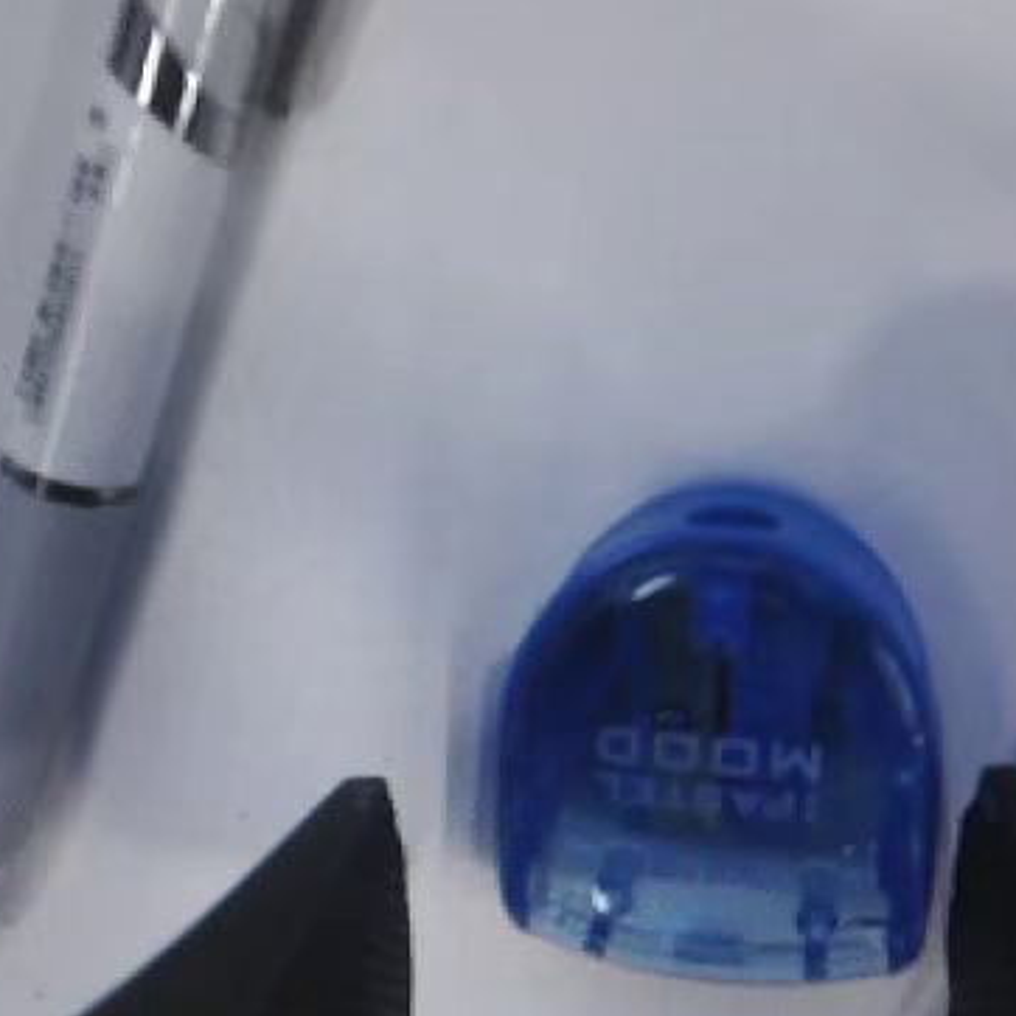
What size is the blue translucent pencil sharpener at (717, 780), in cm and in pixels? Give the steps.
Physical size: about 4.1 cm
Opposite edges: (717, 486), (717, 978)
Apparent size = 978 - 486 = 492 px
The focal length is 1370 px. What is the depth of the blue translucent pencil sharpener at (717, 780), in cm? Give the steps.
Distance = focal length * physical size / apparent size = 1370 * 4.1 / 492 = 11.4 cm
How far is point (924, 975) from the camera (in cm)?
13.0
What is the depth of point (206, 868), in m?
0.14
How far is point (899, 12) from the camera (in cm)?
11.0
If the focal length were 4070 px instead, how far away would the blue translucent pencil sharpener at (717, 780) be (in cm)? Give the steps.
Distance = focal length * physical size / apparent size = 4070 * 4.1 / 492 = 33.9 cm
